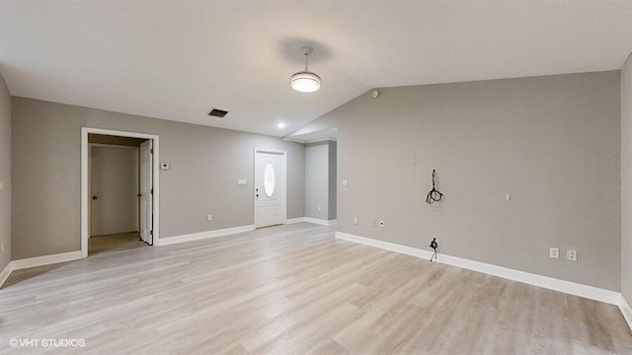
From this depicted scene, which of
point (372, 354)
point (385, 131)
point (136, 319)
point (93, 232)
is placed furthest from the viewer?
point (93, 232)

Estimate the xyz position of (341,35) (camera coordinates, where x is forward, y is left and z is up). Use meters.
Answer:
(2.88, -0.28, 1.59)

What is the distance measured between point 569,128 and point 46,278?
6.71 metres

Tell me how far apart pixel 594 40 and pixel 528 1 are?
3.25 ft

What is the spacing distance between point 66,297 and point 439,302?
158 inches

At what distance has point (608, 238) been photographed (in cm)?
282

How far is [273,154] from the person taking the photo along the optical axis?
22.6ft

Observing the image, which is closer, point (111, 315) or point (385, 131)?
point (111, 315)

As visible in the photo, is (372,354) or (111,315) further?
(111,315)

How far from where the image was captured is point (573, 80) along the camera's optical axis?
301 cm

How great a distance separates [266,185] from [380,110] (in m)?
3.51

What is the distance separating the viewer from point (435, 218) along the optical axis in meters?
4.11

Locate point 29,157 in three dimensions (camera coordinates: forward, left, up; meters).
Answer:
(3.71, 4.14, 0.29)

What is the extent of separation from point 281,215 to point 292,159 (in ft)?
5.26

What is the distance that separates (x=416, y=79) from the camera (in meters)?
3.98

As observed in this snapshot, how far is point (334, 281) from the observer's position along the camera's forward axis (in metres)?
3.23

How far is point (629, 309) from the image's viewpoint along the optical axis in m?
2.42

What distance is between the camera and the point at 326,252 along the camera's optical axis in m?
4.44

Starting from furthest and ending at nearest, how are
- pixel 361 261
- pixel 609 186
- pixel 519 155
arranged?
pixel 361 261 → pixel 519 155 → pixel 609 186

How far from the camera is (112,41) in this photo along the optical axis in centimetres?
279

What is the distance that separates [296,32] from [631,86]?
3307 mm

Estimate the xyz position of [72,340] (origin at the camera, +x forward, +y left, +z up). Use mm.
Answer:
(2031, 1922, -1291)
